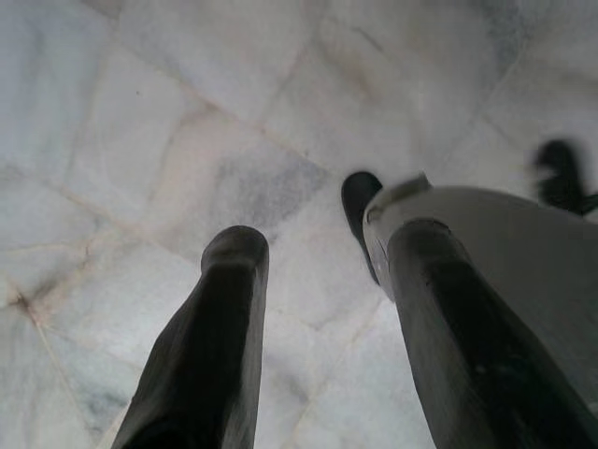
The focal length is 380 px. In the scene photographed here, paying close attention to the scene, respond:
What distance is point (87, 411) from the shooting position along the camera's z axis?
0.665 metres

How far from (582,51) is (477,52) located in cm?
14.4

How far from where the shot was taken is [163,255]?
613mm

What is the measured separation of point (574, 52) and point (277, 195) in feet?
1.539

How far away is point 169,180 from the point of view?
592 mm

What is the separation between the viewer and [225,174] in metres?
0.586

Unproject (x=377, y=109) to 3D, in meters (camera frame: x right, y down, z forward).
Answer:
(0.112, -0.168, 0.559)

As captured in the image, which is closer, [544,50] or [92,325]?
[544,50]

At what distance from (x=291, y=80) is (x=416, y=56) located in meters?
0.182

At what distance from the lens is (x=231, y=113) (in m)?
0.571

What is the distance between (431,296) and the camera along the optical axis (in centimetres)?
7.3

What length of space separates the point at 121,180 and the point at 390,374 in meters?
0.534

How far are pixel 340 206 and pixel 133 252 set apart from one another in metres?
0.341

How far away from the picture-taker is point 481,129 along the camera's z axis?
55.6 cm

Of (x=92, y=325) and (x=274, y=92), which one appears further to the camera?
(x=92, y=325)

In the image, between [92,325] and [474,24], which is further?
[92,325]

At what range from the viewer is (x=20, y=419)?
674 millimetres

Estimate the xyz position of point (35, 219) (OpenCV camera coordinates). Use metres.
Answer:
(-0.430, -0.008, 0.613)

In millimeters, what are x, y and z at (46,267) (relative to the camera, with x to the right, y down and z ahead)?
(-421, 70, 624)

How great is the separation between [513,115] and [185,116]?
48.5cm

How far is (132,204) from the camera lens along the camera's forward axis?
0.601m
